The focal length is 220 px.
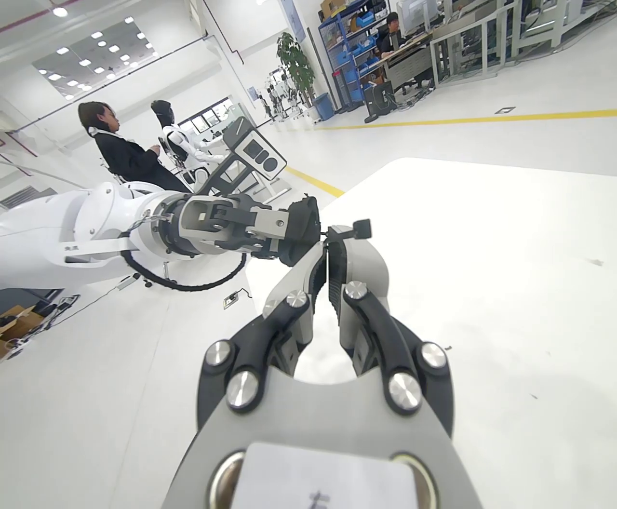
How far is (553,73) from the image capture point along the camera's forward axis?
2.17 m

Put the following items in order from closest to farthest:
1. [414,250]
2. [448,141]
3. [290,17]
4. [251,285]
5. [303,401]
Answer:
[303,401] → [414,250] → [251,285] → [448,141] → [290,17]

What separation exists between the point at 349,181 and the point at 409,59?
8.899 ft

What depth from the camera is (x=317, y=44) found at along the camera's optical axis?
420.5 cm

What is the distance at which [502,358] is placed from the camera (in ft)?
0.75

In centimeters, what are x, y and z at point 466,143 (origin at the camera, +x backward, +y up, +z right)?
(-193.8, 85.5, 126.3)

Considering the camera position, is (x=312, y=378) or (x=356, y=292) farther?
(x=312, y=378)

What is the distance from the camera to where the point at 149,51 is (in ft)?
15.74

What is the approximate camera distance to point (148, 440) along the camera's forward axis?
3.540 feet

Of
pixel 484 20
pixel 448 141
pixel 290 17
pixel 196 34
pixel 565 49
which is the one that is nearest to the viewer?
pixel 448 141

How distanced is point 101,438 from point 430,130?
143.50 inches

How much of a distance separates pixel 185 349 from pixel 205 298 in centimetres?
44.7

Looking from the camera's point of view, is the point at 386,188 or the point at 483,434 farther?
the point at 386,188

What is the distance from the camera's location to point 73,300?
3159 mm

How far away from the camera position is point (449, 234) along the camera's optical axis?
1.256 ft

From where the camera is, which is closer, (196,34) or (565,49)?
(565,49)

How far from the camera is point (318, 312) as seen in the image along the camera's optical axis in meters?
0.37

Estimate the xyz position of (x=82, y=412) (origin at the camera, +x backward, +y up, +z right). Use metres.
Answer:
(-1.422, -1.167, -1.639)

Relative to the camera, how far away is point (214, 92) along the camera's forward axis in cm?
541.9

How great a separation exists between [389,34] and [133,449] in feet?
18.25

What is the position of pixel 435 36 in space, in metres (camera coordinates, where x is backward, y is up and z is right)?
(-3.237, 3.028, 1.624)

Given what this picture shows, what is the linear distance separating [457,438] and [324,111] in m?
5.57

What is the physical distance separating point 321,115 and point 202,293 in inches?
179.67
